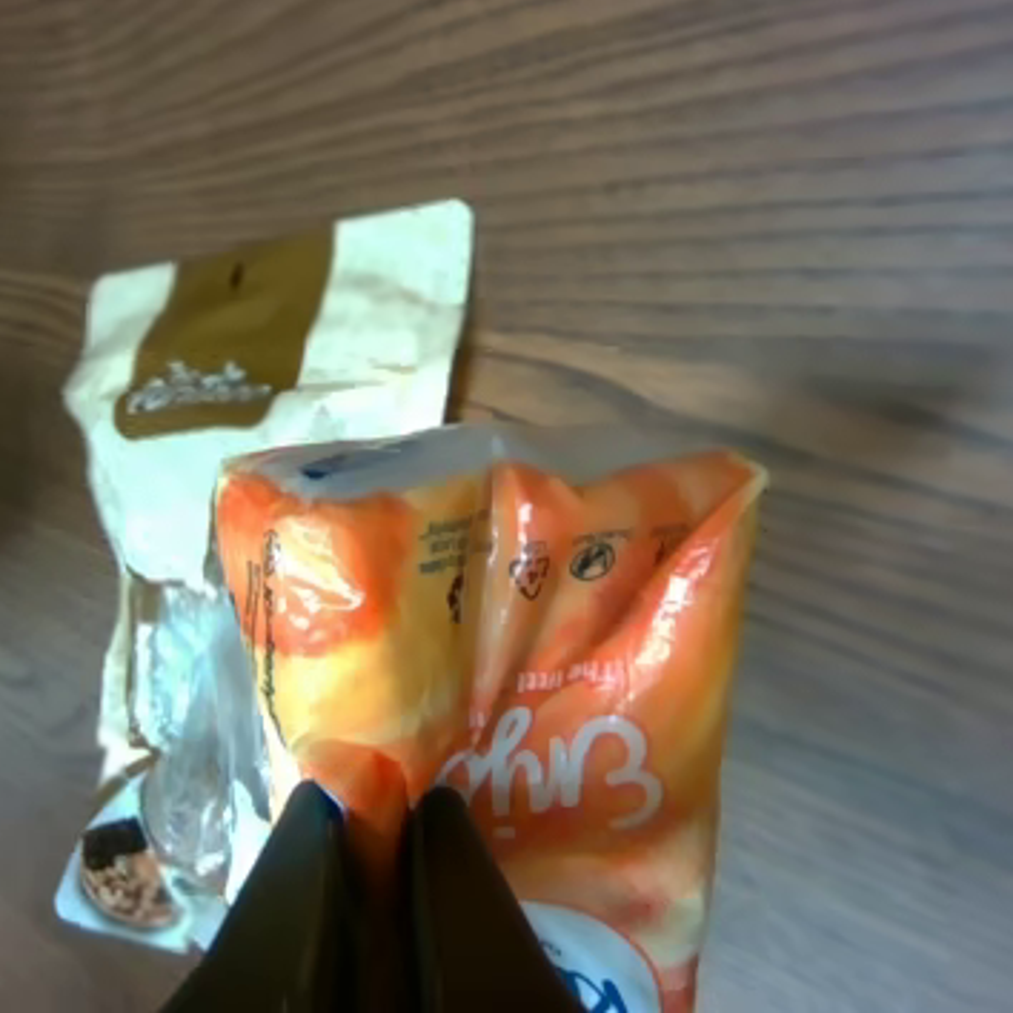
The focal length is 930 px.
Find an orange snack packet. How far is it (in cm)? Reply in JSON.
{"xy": [487, 570], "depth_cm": 9.2}
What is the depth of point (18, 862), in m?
0.412
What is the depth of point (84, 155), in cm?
32.6
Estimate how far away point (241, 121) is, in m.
0.275
